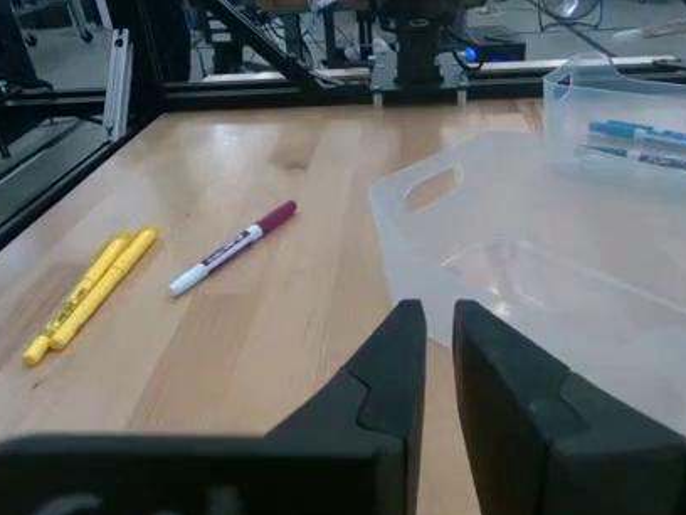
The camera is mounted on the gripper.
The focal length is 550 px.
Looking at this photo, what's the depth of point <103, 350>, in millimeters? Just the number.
343
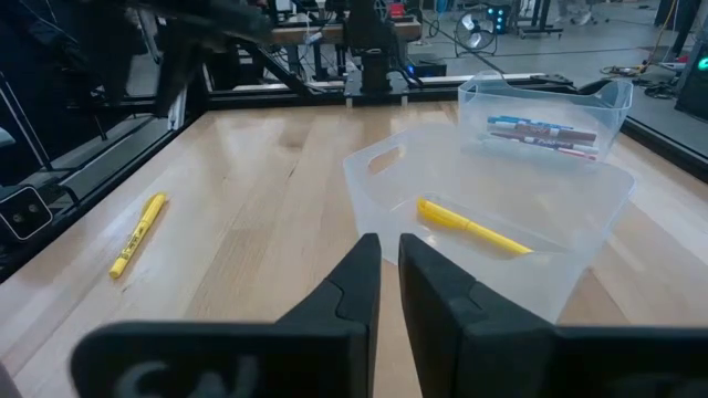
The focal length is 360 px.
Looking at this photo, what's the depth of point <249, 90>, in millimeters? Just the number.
805
